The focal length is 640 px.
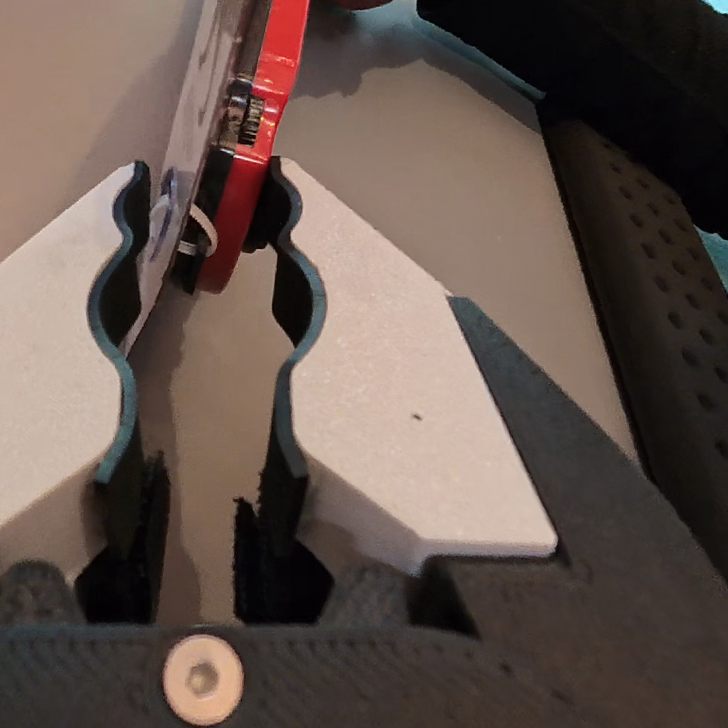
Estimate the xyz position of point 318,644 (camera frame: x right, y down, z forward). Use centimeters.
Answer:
(-0.5, 2.1, 5.7)

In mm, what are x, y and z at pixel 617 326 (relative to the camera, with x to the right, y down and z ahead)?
(117, -24, 353)

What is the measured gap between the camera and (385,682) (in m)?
0.057

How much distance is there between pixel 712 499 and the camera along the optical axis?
0.310 metres

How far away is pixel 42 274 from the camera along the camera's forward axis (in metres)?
0.089

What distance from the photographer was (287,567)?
0.195 m

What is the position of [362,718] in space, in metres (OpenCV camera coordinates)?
(-0.001, 0.025, 0.054)

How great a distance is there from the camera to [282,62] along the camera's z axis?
0.417 ft

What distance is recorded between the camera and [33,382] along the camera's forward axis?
0.074 meters

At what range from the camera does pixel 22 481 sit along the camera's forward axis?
6.5cm

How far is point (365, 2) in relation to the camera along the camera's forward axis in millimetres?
329

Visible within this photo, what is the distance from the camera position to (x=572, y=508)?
0.077 m
